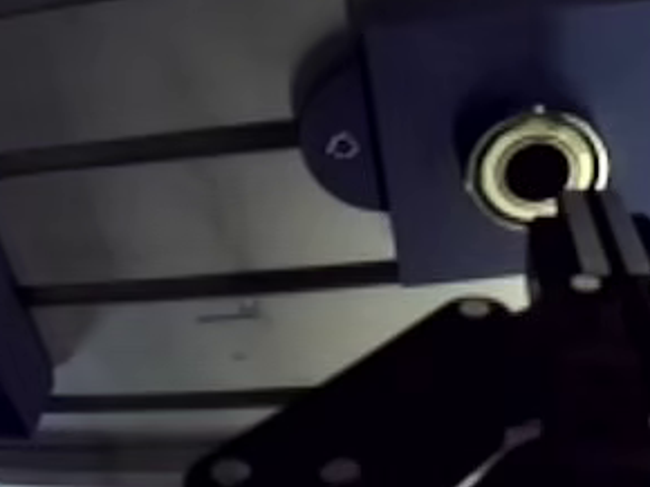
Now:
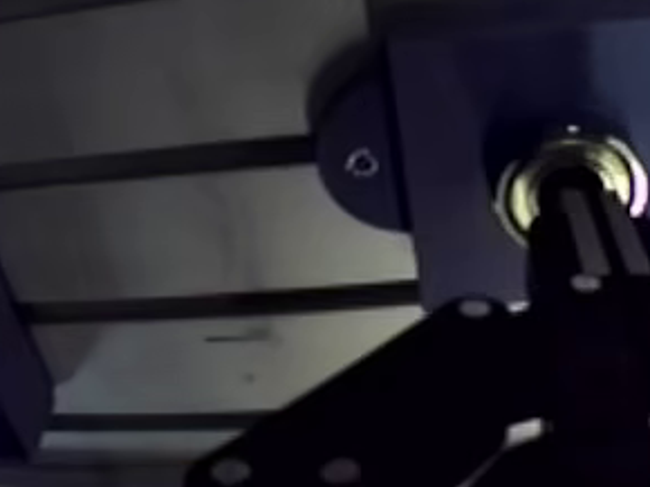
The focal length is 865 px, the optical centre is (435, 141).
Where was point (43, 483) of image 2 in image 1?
[44, 464]
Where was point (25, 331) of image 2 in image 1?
[26, 313]
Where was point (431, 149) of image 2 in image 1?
[407, 131]
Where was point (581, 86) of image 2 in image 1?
[547, 70]
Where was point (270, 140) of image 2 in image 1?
[256, 125]
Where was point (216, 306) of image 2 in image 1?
[208, 287]
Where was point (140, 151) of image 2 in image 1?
[135, 138]
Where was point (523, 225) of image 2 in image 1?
[498, 205]
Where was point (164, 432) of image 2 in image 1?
[160, 411]
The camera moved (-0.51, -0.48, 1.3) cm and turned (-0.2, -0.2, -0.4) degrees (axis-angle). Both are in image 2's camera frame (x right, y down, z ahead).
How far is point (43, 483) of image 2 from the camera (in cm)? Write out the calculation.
In image 1: (44, 464)
Lens distortion: too large to triangulate
Depth ≈ 27.9 cm
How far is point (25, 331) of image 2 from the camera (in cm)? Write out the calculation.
In image 1: (26, 313)
Lens distortion: too large to triangulate
Depth ≈ 25.0 cm
